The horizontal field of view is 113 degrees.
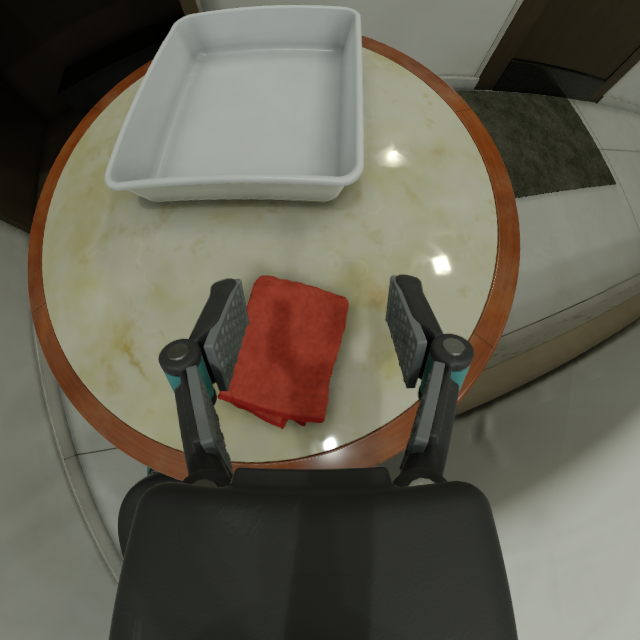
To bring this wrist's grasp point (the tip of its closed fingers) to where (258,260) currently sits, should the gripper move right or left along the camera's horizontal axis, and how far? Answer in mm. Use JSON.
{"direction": "left", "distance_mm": 57}

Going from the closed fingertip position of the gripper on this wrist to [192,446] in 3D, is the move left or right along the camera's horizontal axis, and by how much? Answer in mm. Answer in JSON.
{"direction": "left", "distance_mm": 33}

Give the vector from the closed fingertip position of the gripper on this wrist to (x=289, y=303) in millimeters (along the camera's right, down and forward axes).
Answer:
(-25, -11, 146)

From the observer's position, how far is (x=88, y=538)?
0.67 metres

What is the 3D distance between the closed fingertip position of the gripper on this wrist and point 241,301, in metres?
0.03

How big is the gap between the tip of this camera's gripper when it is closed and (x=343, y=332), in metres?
0.16

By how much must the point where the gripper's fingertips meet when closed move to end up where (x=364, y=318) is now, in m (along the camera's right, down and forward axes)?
(0.043, 0.002, 0.163)

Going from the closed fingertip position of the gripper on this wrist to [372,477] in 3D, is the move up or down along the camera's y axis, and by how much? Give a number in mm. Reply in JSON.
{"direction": "down", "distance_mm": 34}

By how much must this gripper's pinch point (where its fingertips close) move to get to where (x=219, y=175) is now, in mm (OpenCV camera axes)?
(-80, -114, 100)

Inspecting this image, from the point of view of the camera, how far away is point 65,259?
0.30 m

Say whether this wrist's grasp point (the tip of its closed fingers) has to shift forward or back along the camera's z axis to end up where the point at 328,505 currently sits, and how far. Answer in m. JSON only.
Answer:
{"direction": "back", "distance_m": 0.086}

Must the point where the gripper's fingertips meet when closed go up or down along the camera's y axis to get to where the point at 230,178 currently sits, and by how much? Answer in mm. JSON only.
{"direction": "up", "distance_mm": 111}

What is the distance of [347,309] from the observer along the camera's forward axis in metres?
0.29

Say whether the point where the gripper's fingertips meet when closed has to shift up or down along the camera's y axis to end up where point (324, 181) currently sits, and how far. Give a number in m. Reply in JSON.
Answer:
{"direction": "up", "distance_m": 0.106}

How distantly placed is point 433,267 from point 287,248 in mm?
145

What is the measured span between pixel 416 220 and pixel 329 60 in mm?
256

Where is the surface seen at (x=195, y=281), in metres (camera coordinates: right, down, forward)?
(-0.122, -0.038, 0.300)

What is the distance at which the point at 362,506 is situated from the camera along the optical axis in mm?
49

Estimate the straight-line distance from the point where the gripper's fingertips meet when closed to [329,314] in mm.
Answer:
144

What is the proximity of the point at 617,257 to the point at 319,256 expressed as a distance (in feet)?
4.49
